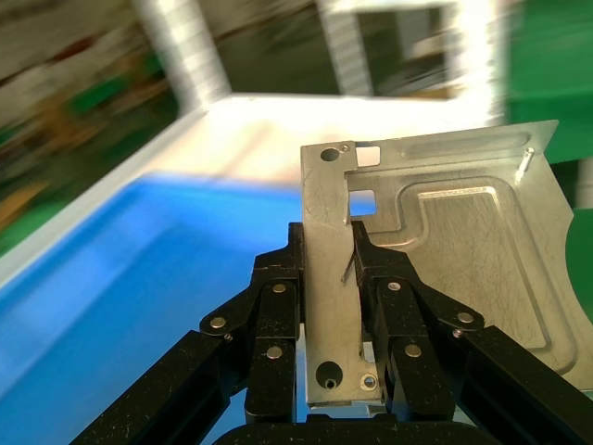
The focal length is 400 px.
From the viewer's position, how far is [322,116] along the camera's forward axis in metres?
0.67

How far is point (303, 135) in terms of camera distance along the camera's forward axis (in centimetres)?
64.1

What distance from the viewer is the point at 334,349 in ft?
0.45

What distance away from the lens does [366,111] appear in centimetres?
63.8

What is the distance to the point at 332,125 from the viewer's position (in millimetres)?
635

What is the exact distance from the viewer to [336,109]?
672 millimetres

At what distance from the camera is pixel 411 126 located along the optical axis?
587 mm
